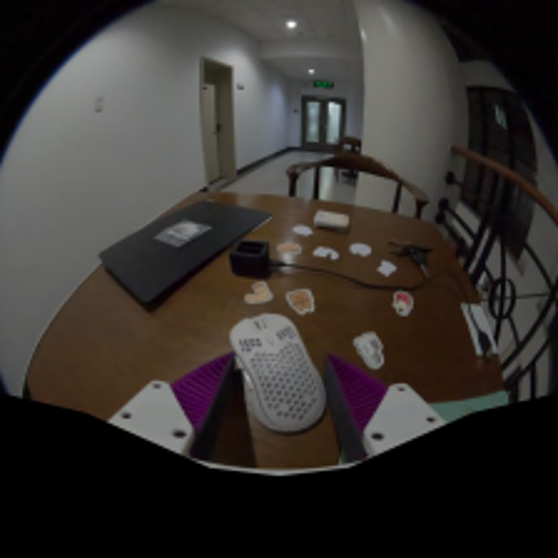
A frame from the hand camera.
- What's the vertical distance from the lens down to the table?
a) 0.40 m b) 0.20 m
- b
